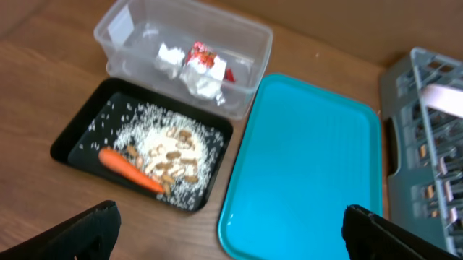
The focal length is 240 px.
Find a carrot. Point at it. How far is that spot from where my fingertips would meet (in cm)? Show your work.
Where the fingertips would meet: pixel (230, 213), depth ≈ 9.5 cm
Carrot: pixel (113, 161), depth ≈ 39.5 cm
Ahead = object depth - fingertip depth = 39.5 - 9.5 = 30.0 cm
Right of the fingertips ≈ -20.1 cm
Down from the fingertips ≈ 1.8 cm
Straight-line distance = √(ahead² + right² + down²) = √(30.0² + (-20.1)² + 1.8²) = 36.2 cm
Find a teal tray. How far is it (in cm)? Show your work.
Pixel: (307, 169)
Opposite edges: (237, 160), (382, 204)
Size in the image = √((382 - 237)² + (204 - 160)²) = 152 px
Actual size ≈ 30.5 cm
Distance = focal length · actual size / size in the image = 240 · 30.5 / 152 = 48.2 cm
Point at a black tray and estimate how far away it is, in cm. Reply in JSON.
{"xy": [114, 89], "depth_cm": 47.6}
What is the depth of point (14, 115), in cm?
42.6
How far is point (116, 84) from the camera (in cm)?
46.8
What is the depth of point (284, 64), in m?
0.615
